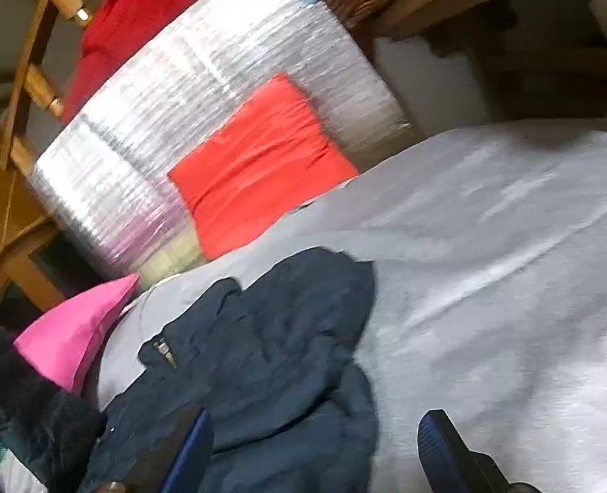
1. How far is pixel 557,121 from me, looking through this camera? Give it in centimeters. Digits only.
43.6
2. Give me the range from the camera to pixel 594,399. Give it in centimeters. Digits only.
14.8
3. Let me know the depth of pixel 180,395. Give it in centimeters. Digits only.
39.9
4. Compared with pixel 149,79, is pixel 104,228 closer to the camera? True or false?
false
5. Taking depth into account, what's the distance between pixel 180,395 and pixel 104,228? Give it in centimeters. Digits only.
87.8
